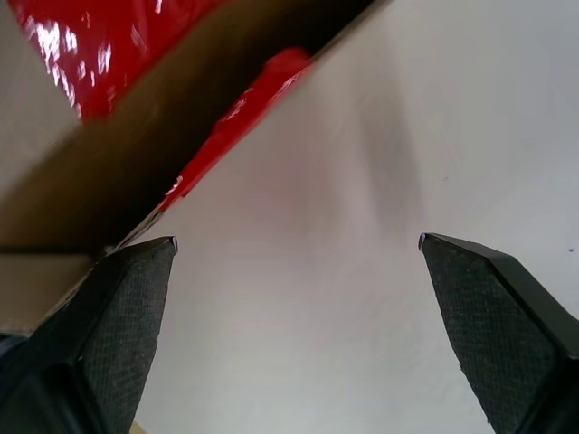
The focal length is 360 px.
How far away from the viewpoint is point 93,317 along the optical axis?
0.197 feet

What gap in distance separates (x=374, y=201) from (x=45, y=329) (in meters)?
0.10

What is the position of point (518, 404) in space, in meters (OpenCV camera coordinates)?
(0.042, 0.034, 0.063)

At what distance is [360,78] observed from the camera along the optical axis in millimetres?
128

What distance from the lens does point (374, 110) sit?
128 mm

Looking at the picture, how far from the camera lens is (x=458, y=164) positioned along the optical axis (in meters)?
0.12

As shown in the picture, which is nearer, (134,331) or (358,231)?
(134,331)

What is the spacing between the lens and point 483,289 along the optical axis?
0.239 feet

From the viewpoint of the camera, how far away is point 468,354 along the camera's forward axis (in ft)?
0.26

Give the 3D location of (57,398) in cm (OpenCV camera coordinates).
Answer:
(-3.5, 2.8, 5.4)

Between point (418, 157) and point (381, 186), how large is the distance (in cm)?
1.6

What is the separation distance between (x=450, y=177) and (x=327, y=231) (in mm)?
47

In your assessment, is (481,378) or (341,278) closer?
(481,378)

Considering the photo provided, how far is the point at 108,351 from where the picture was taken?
0.06m

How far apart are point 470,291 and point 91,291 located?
0.08m

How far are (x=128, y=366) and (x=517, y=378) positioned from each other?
7.3 centimetres

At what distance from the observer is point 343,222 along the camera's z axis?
0.13 m

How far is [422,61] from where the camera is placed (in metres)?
0.12

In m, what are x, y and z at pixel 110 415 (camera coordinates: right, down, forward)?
(-0.031, 0.036, 0.062)

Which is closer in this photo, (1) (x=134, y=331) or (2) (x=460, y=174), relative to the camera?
(1) (x=134, y=331)
